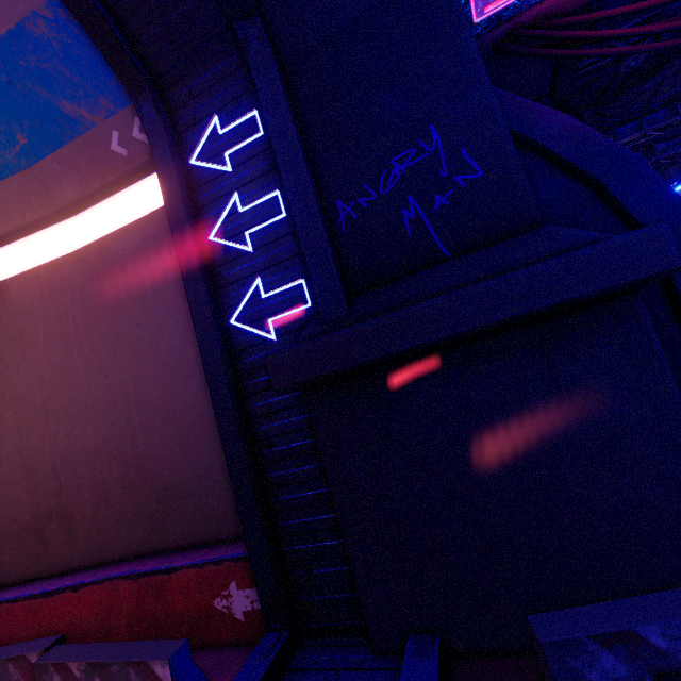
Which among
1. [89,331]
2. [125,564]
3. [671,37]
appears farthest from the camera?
[671,37]

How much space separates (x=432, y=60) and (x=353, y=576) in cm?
684

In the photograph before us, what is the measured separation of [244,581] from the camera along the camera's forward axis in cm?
522

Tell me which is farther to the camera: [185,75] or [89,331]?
[89,331]

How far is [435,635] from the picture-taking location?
3.94m

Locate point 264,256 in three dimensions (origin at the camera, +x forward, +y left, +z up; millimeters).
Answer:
(5266, 1177, 1292)

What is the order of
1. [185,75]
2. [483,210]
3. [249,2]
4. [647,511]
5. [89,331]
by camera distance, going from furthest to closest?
[89,331], [185,75], [249,2], [483,210], [647,511]

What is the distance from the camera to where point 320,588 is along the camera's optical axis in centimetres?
482

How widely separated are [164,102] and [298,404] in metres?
5.61

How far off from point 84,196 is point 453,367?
7.73m

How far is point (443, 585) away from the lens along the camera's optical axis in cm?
397

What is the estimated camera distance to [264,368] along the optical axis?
521 centimetres

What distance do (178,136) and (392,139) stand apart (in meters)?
3.78

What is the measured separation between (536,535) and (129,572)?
21.2ft

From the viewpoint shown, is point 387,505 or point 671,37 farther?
point 671,37

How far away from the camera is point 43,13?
211 inches

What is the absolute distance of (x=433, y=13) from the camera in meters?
4.57

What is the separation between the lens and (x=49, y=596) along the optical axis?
6.13 metres

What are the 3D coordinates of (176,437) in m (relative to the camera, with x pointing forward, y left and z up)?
(6.35, 3.06, -1.82)

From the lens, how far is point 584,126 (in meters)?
5.98

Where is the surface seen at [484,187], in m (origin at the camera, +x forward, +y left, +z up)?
(4.32, -1.83, 1.94)

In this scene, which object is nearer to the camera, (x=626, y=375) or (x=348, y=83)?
(x=626, y=375)

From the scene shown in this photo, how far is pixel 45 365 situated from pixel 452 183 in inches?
337
